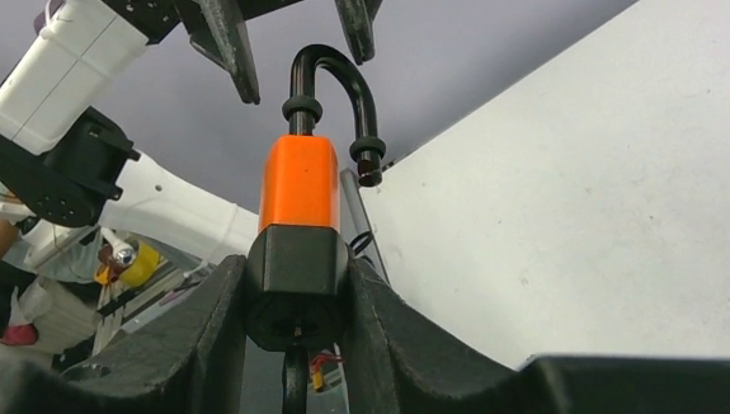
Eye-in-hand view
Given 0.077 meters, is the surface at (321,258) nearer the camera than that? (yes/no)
no
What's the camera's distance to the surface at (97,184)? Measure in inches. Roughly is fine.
18
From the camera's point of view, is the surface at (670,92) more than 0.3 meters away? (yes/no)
yes
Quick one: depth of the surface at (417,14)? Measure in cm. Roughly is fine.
73
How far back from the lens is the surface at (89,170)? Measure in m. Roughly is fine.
0.45
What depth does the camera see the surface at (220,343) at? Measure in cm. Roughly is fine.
9
